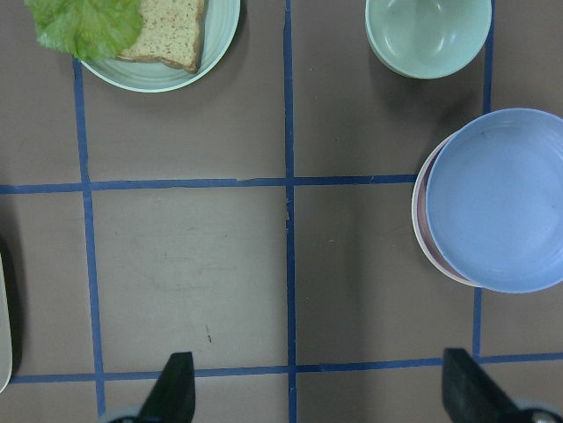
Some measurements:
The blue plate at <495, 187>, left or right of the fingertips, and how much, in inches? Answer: right: 9.6
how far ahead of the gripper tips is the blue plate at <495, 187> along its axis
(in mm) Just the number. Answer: 350
